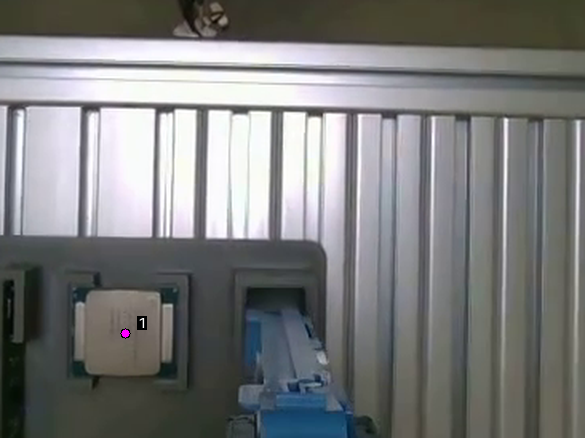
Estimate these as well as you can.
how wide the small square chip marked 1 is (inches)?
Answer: 1.9 inches, roughly.
